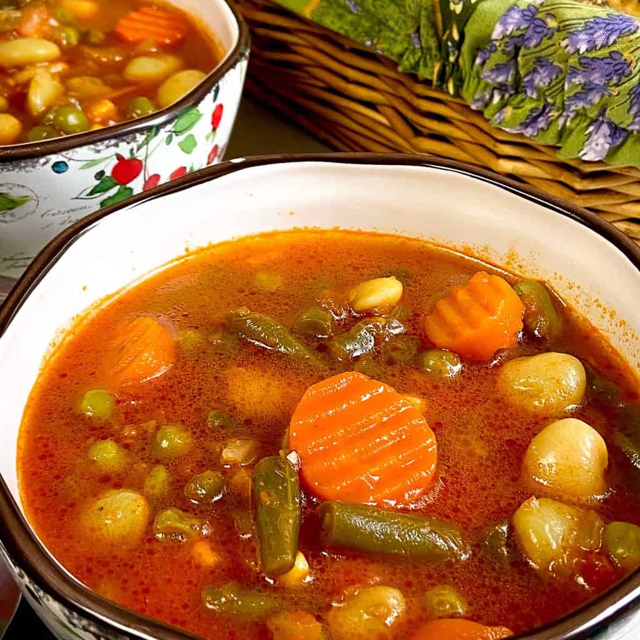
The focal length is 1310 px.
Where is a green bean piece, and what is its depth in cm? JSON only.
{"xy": [391, 532], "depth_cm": 25.7}
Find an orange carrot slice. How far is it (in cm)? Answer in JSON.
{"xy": [363, 443], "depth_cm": 27.3}
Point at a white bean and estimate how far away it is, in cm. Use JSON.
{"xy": [543, 382], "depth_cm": 29.0}
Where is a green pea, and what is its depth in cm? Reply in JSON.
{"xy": [177, 525], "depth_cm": 26.2}
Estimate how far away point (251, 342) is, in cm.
30.3
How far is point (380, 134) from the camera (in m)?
0.402
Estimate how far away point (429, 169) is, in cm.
32.8
